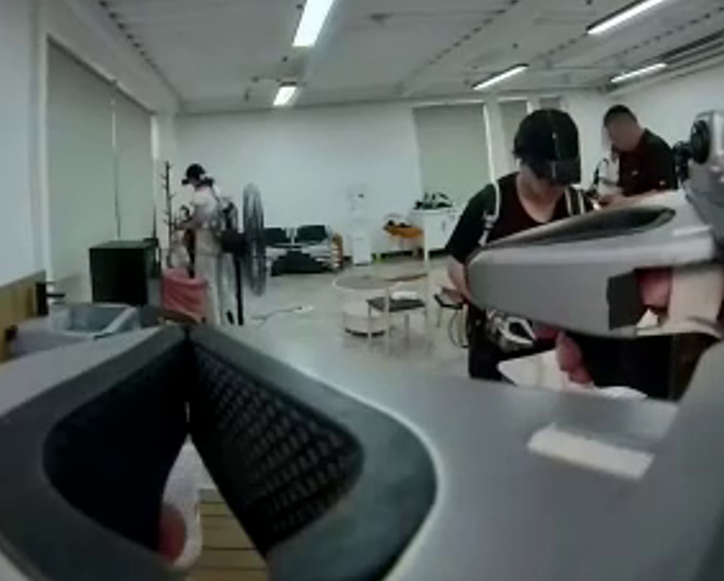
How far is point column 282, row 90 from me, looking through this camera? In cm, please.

Depth: 378.8 centimeters.

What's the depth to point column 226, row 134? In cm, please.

409.0 centimeters from the camera.

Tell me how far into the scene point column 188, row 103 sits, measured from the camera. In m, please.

I'd estimate 3.685 meters.

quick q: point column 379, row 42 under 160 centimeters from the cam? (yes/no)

no

